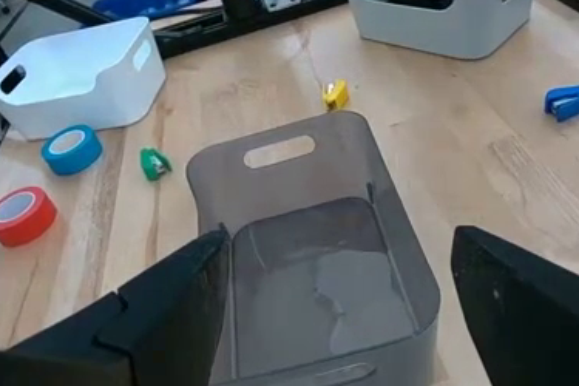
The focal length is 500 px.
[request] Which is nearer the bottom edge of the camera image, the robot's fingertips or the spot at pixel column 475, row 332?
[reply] the spot at pixel column 475, row 332
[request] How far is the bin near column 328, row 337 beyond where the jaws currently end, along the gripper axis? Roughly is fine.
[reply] around 17cm
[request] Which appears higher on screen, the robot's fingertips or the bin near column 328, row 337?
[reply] the robot's fingertips
